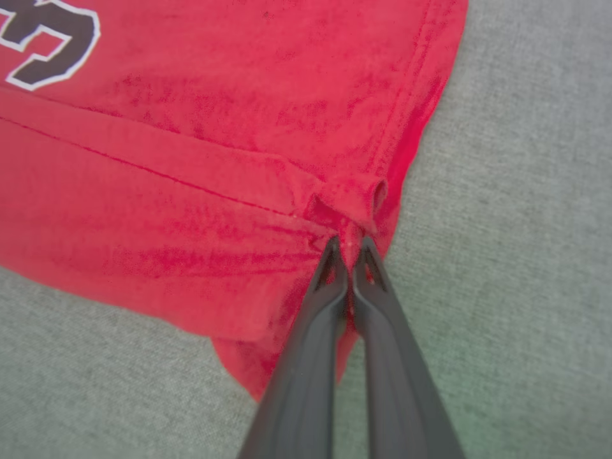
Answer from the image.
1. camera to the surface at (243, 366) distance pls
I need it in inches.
I'd say 4.2 in.
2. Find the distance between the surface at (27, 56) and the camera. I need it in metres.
Estimated at 0.144 m.
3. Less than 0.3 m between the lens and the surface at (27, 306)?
yes
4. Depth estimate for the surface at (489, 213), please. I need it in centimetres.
Around 10.8 cm.
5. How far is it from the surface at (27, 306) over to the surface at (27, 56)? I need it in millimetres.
107 mm or so.
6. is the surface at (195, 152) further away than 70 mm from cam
yes
